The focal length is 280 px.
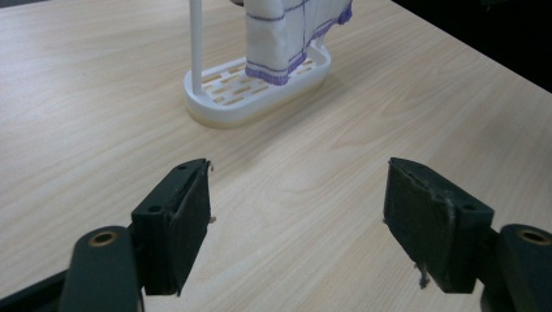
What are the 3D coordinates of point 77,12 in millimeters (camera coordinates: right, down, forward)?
(-221, -160, 312)

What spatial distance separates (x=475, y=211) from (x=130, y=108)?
256 millimetres

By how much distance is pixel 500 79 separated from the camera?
1.307ft

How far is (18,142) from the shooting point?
206 mm

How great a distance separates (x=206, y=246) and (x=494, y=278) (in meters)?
0.162

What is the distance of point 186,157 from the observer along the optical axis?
22.7 cm

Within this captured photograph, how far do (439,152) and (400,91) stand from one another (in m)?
0.091

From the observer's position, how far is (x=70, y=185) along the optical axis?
19.5 centimetres

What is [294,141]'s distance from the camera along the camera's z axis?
259 mm

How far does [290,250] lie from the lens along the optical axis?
0.650ft

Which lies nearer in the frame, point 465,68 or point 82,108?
point 82,108

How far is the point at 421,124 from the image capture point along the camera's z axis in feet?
1.014

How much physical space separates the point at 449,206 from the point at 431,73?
0.371 meters

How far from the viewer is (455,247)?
6.7 cm

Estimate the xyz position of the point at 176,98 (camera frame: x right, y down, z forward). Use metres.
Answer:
(-0.093, -0.054, 0.263)

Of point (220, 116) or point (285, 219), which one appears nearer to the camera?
point (285, 219)
